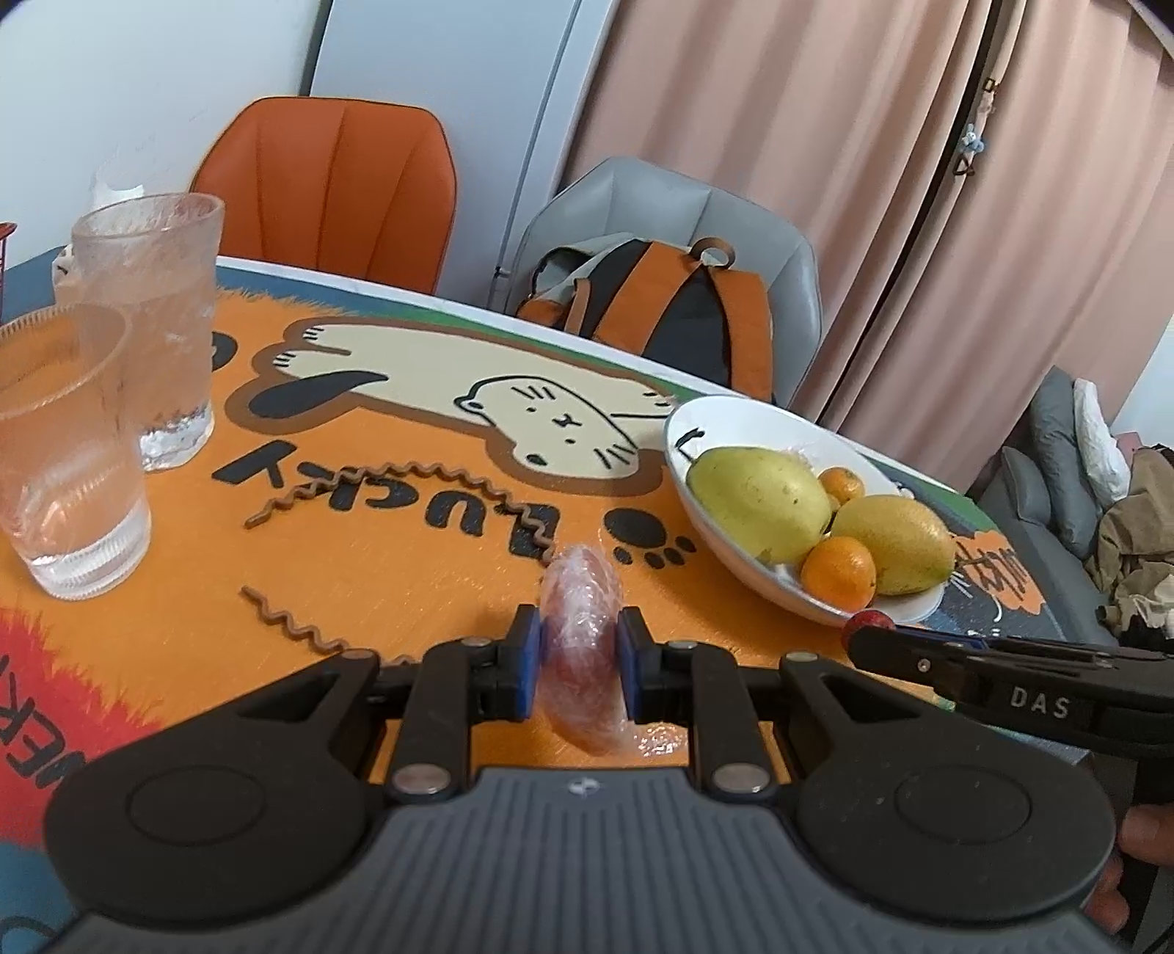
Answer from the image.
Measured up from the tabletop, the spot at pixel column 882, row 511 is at 0.06 m.
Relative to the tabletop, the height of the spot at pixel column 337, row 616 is 0.00 m.
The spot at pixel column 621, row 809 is 0.13 m above the tabletop.
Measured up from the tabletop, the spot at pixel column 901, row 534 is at 0.06 m.
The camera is 0.19 m above the tabletop.
